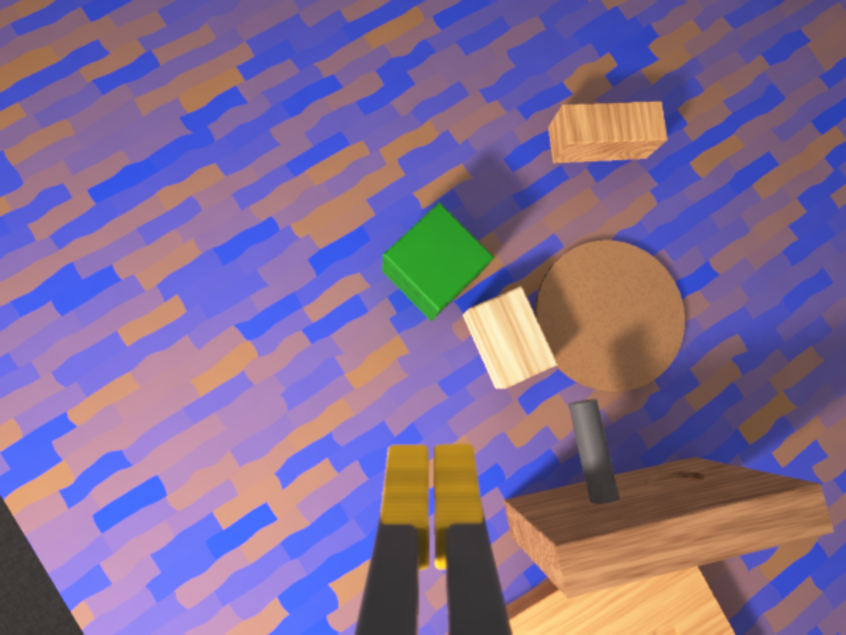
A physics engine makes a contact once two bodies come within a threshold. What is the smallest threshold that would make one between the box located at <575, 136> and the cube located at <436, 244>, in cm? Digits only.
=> 8.3
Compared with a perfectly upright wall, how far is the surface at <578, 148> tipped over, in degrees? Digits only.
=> 2
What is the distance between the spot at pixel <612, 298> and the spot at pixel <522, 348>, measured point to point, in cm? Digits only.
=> 7.3
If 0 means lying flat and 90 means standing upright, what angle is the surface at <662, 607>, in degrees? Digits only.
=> 0
